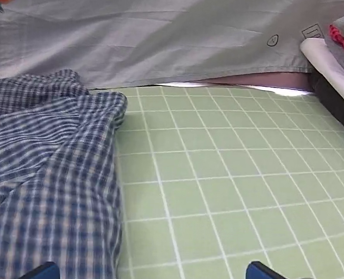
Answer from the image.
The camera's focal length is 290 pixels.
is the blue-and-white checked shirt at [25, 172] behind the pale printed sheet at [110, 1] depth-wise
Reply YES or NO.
NO
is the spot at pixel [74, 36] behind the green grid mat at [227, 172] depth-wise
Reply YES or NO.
YES
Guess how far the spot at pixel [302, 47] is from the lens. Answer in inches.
Looks like 19.1 inches.
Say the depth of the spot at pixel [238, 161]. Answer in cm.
32.0 centimetres or so.
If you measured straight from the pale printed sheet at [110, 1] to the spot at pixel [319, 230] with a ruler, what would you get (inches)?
About 15.9 inches apart.
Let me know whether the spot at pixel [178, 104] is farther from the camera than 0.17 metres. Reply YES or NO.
YES
